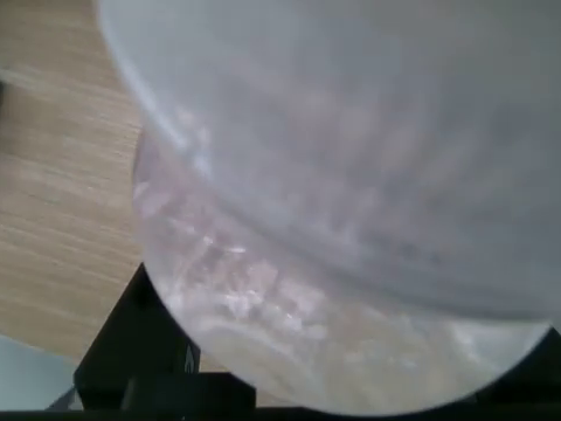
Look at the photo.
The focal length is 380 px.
Checking: how far is pixel (55,174) from my camera right now?
=> approx. 0.28 meters
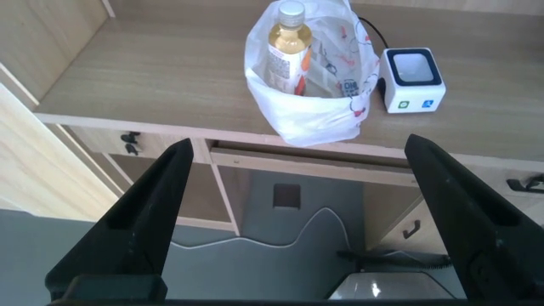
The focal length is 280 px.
Checking: how far is pixel (502,112) from my camera right now?
=> approx. 0.51 meters
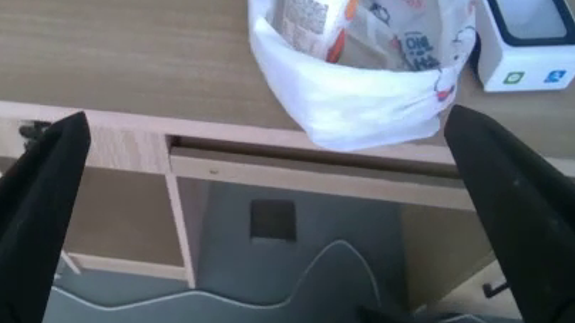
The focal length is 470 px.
Checking: how far is pixel (389,306) from my camera right now?
=> approx. 1.07 meters
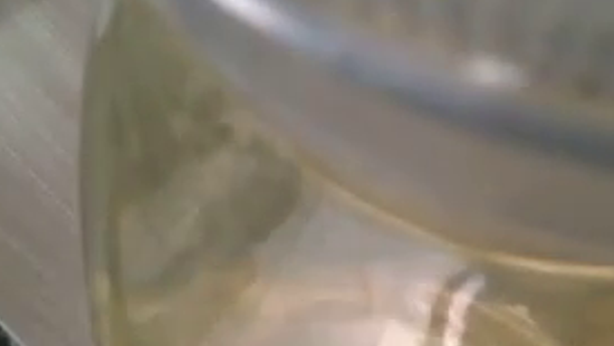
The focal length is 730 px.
Checking: how far is pixel (72,322) from my camera right now?
=> approx. 0.39 meters
